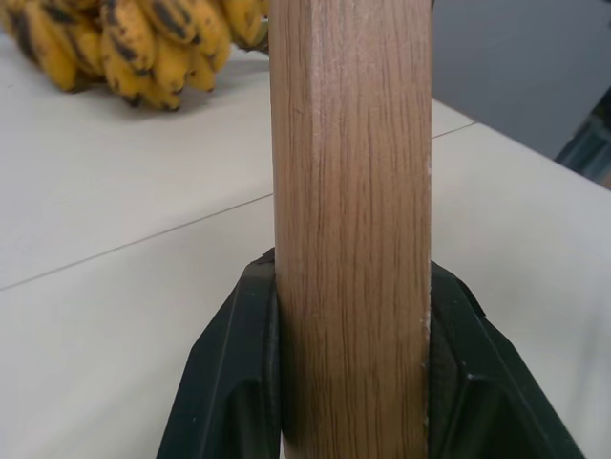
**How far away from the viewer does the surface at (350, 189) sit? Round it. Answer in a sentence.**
The camera sees the surface at (350, 189) at a depth of 7 cm.

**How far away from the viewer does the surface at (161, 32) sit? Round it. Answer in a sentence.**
The camera sees the surface at (161, 32) at a depth of 33 cm.

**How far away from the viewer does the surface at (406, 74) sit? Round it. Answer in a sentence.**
The camera sees the surface at (406, 74) at a depth of 7 cm.

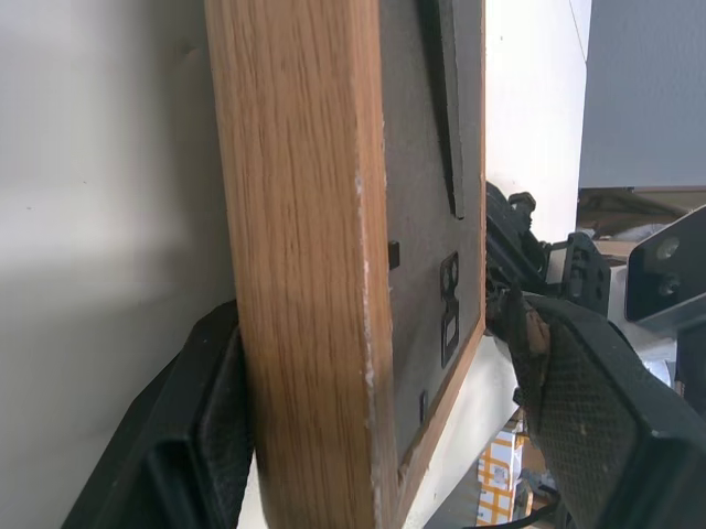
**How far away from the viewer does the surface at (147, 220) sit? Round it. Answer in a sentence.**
The camera sees the surface at (147, 220) at a depth of 8 cm.

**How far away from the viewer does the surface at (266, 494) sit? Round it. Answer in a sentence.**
The camera sees the surface at (266, 494) at a depth of 8 cm.

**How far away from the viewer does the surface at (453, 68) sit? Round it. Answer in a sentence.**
The camera sees the surface at (453, 68) at a depth of 12 cm.

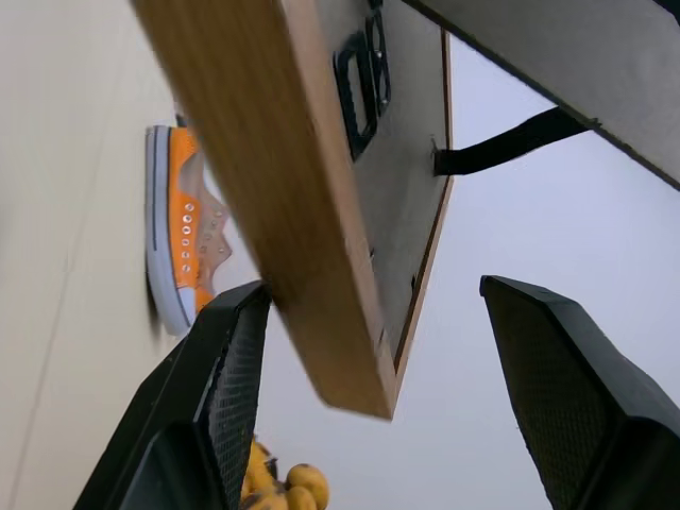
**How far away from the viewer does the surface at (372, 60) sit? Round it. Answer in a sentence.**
The camera sees the surface at (372, 60) at a depth of 11 cm.

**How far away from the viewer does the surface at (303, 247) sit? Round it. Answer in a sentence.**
The camera sees the surface at (303, 247) at a depth of 9 cm.

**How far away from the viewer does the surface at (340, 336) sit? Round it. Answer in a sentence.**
The camera sees the surface at (340, 336) at a depth of 10 cm.

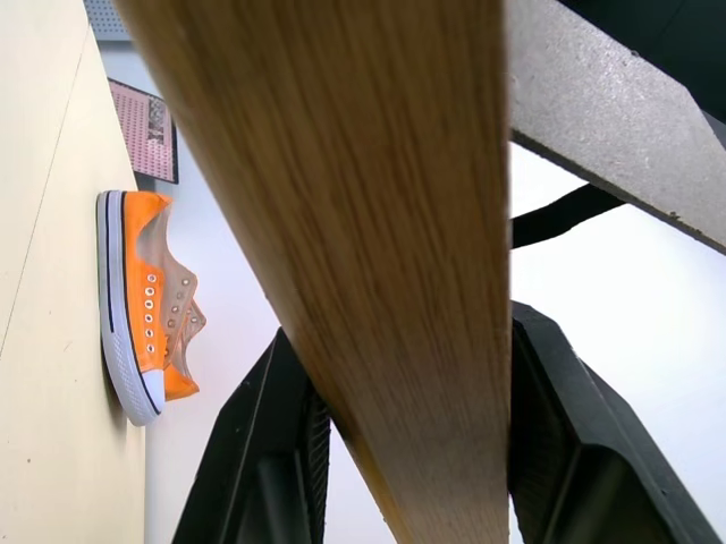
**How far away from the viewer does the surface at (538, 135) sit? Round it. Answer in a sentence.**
The camera sees the surface at (538, 135) at a depth of 6 cm.

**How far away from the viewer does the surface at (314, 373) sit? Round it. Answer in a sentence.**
The camera sees the surface at (314, 373) at a depth of 6 cm.

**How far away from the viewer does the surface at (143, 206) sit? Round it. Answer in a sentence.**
The camera sees the surface at (143, 206) at a depth of 46 cm.

